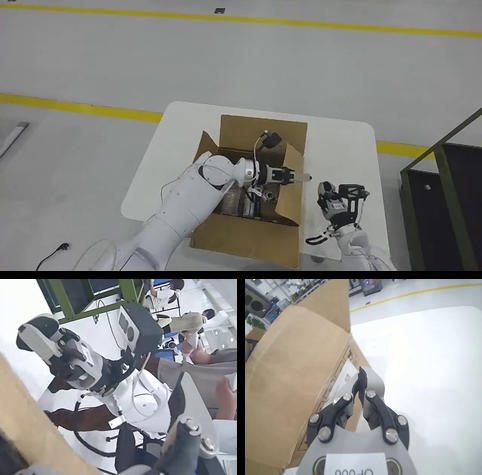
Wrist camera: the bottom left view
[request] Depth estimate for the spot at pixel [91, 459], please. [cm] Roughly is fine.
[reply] 183 cm
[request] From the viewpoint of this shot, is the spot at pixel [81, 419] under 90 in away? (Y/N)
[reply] Y
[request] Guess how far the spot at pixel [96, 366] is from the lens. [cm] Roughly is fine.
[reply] 25 cm
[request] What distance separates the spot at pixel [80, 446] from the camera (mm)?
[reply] 1651 mm
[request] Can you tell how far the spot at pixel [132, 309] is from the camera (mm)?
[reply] 218 mm
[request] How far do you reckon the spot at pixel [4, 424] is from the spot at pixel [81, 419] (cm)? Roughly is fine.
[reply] 104 cm
